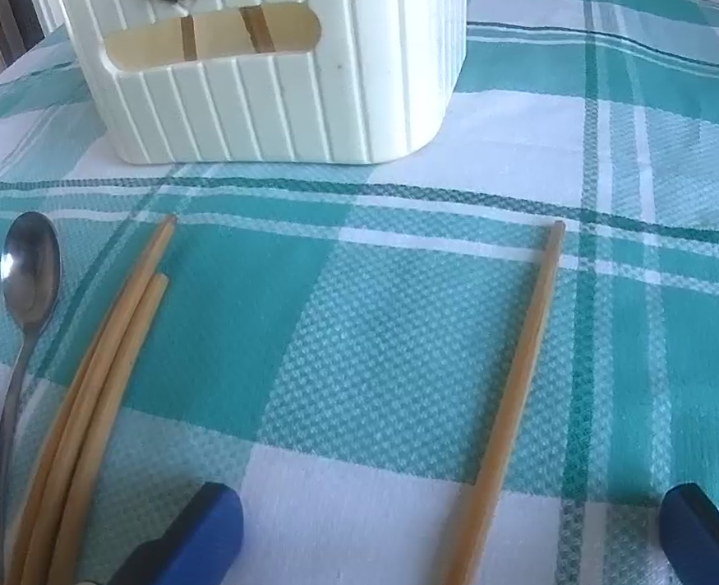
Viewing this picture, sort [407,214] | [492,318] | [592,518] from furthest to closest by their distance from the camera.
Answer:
[407,214], [492,318], [592,518]

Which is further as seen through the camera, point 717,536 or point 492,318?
point 492,318

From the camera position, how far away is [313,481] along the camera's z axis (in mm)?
114

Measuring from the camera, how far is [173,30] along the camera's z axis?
6.26 inches

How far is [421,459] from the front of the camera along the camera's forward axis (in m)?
0.11

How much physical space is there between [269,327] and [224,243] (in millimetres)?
42

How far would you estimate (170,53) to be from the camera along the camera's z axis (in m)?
0.17

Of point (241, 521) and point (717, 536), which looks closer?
point (717, 536)

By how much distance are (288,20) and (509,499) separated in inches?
6.08

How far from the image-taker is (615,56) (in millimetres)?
231

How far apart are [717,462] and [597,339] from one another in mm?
48

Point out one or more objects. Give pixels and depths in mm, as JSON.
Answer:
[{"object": "single chopstick", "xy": [500, 443], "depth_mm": 112}]

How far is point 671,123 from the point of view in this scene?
18.4cm

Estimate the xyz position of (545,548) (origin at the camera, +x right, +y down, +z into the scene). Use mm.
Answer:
(39, 56, 95)

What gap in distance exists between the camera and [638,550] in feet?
0.29

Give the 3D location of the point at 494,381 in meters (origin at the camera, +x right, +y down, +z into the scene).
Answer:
(0.034, 0.022, 0.123)

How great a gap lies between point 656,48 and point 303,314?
26.1cm

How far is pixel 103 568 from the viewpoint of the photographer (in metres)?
0.10
